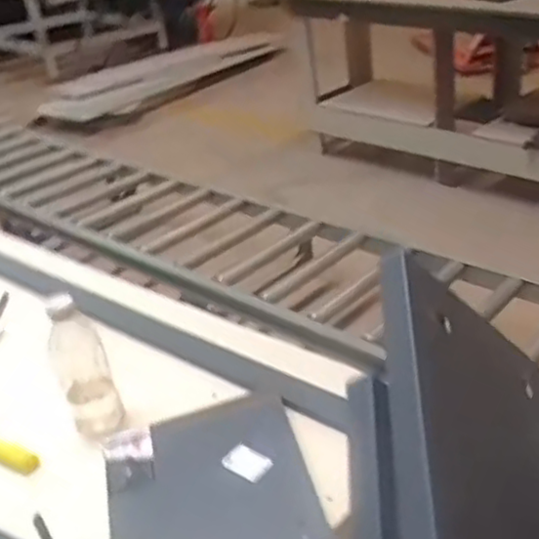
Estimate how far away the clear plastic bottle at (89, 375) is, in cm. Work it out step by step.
Endpoints: (57, 293), (105, 438)
Physical size ≈ 23.4 cm
Size in the image = √((105 - 57)² + (438 - 293)²) = 153 px
Focal length ≈ 690 px
Depth = focal length · physical size / size in the image = 690 · 23.4 / 153 = 105.5 cm
